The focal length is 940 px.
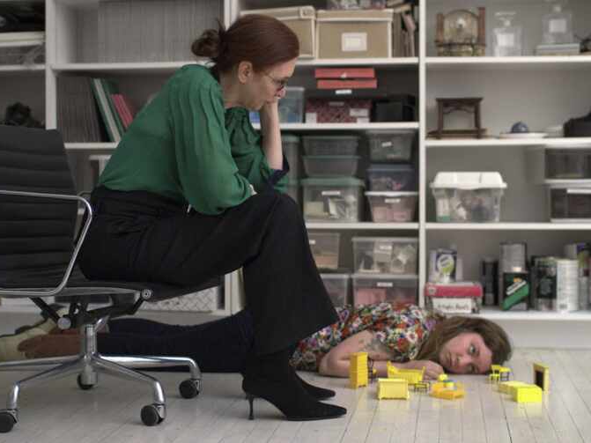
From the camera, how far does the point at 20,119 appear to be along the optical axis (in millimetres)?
4379

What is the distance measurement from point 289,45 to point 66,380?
4.65 feet

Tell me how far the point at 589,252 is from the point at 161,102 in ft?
7.48

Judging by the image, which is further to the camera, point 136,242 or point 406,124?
point 406,124

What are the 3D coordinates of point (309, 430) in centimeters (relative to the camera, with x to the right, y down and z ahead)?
(4, 55, 248)

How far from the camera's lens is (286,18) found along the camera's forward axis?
4084mm

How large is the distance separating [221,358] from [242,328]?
5.2 inches

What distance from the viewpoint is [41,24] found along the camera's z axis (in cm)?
442

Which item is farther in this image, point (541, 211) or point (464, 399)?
point (541, 211)

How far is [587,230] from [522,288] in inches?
19.7

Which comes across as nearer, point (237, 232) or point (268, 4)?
point (237, 232)

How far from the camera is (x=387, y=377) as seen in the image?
10.5 feet

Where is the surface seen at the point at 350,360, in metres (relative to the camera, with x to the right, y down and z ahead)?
(0.19, 0.47, 3.15)

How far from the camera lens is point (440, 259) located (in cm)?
414

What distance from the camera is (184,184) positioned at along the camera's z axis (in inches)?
98.8

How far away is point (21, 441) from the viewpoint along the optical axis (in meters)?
2.38

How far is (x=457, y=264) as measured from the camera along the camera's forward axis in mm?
4317

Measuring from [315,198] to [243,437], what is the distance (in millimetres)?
1877

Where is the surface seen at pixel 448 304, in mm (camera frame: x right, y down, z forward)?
(647, 349, 3964)

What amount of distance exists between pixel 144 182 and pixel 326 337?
3.39ft

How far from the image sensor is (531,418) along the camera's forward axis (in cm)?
266
